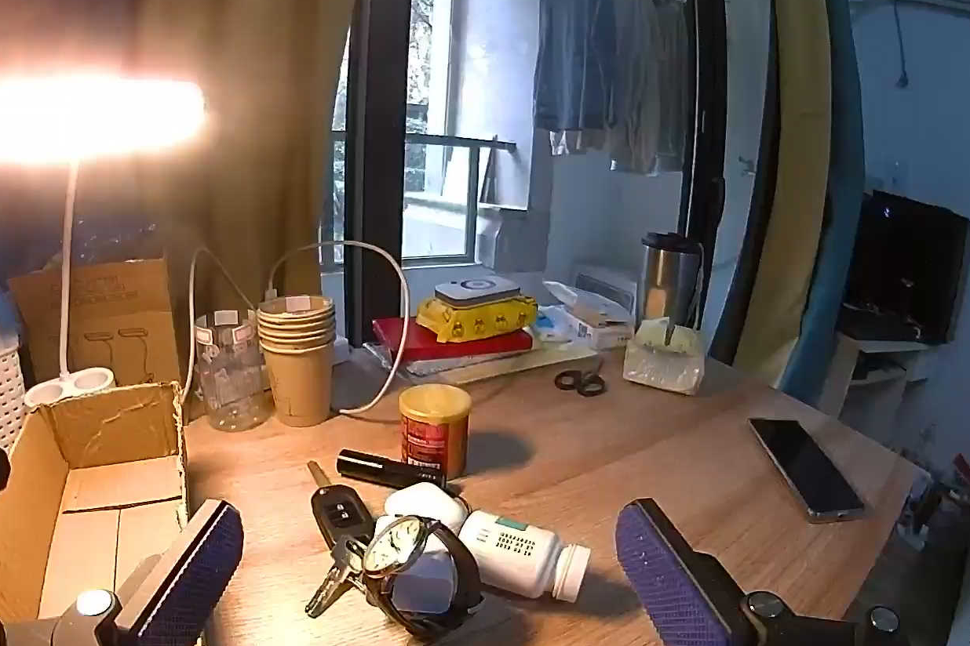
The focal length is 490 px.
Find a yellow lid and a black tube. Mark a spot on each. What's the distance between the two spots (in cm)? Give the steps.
Yellow lid: pixel (435, 400), depth ≈ 38.2 cm
Black tube: pixel (388, 469), depth ≈ 36.9 cm
Gap across the image ≈ 6.4 cm
Depth gap = 38.2 - 36.9 = 1.3 cm
Total distance = sqrt(gap across the image^2 + depth gap^2) = sqrt(6.4^2 + 1.3^2) = 6.5 cm
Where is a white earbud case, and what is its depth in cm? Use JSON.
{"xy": [427, 499], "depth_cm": 32.8}
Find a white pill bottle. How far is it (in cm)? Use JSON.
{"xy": [522, 553], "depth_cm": 25.6}
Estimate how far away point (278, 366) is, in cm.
42.5
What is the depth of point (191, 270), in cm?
42.2
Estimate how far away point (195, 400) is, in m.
0.45
